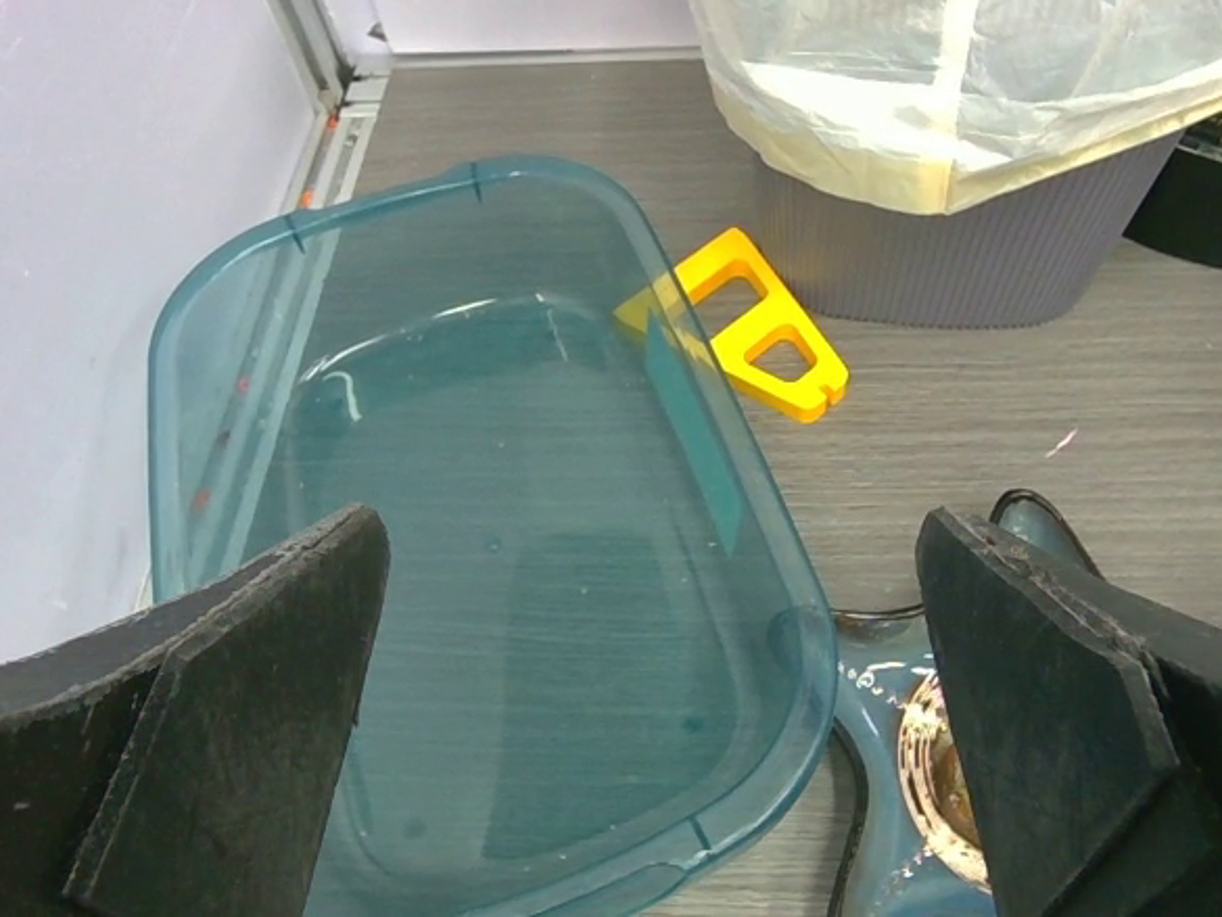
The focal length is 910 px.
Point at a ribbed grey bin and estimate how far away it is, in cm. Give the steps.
Location: (987, 268)
Edge pixels: (762, 252), (1123, 228)
Span in the image = √((1123 − 762)² + (252 − 228)²) = 362 px
Actual span ≈ 18.9 cm
Distance from the camera = focal length × actual span ÷ span in the image = 910 × 18.9 ÷ 362 = 47.5 cm
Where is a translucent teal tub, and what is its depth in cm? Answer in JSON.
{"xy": [404, 368], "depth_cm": 52.2}
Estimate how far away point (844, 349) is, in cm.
51.3
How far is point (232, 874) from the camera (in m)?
0.094
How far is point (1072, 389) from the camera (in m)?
0.491
